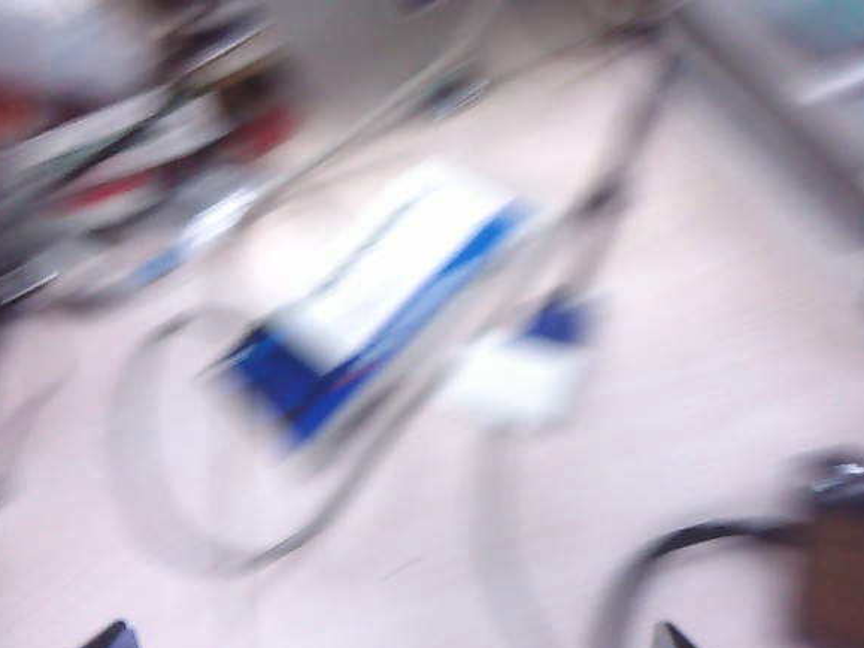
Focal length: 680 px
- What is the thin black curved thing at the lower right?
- A cable or cord
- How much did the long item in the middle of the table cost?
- I can't tell its price from the photo.
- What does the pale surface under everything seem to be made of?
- It looks like light wood or a wood-look laminate, though the blur makes it hard to be sure.
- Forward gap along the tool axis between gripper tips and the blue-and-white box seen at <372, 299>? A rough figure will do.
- about 11 inches
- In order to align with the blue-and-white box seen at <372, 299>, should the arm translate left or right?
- left
